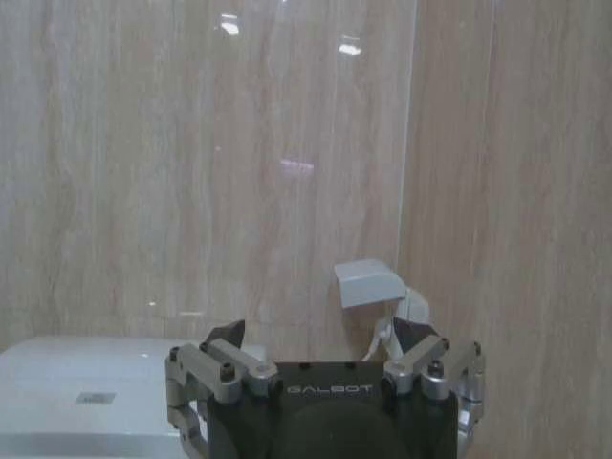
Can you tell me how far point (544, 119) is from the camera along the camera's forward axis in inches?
11.79

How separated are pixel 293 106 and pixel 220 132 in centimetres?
14.5

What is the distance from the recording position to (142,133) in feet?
1.910

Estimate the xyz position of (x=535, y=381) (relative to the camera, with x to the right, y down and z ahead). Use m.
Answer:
(0.213, 0.104, 0.289)

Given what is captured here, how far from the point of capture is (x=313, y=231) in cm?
61.8

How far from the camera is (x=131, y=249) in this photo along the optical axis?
59.4cm

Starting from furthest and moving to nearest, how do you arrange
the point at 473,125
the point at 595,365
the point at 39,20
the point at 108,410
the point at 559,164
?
1. the point at 39,20
2. the point at 473,125
3. the point at 108,410
4. the point at 559,164
5. the point at 595,365

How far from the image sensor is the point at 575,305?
0.256 metres

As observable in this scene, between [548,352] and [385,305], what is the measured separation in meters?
0.253

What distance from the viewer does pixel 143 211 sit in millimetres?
592

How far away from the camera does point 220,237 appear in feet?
1.989

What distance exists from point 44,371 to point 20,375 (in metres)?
0.024

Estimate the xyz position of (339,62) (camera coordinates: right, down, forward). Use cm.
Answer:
(5.9, -25.3, 60.5)

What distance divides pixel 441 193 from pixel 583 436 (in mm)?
292

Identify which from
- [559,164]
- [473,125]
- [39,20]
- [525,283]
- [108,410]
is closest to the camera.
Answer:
[559,164]

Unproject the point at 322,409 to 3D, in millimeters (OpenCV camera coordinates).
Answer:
(5, 49, 115)

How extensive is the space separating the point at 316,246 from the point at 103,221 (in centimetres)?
41.1

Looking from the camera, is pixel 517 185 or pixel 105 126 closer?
pixel 517 185

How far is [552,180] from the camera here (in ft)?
0.939

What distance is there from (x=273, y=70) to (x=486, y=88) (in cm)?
37.2

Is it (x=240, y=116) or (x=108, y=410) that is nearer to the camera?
(x=108, y=410)

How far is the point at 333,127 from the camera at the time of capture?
0.610 meters
